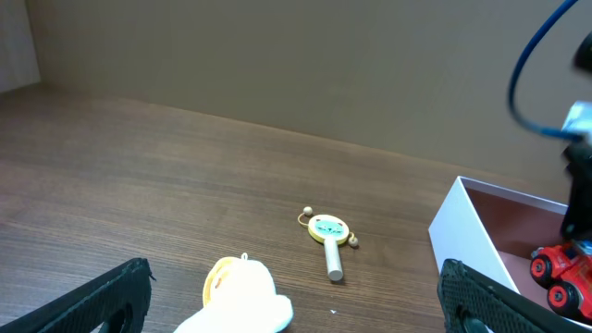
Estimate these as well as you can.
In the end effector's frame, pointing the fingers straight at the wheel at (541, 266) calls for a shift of 29.2 centimeters right and 19.1 centimeters down.
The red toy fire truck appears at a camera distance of 33.2 centimeters.
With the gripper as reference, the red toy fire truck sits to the right.
